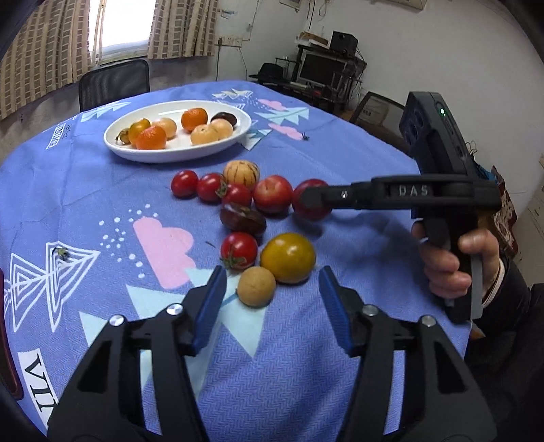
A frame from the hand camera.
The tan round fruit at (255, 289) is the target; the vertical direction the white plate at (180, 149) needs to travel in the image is down.
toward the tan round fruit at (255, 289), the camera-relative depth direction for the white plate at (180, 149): closer
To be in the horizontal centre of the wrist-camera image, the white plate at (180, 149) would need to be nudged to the right.
